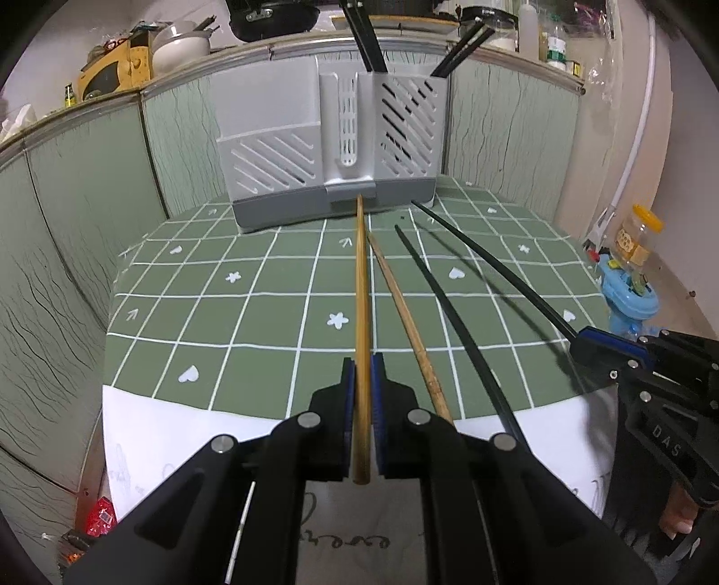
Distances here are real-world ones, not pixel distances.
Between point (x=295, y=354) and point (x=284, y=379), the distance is nineteen millimetres.
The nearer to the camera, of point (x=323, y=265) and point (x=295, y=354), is point (x=295, y=354).
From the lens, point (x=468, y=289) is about two hundred thirteen millimetres away.
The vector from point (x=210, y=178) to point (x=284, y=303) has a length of seven hundred thirty-one millimetres.
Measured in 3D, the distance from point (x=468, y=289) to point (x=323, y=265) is one hundred twenty-three millimetres.
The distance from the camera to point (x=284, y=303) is two hundred two millimetres.
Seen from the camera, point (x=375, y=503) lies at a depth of one hundred five millimetres.
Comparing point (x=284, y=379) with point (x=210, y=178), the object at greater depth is point (x=210, y=178).
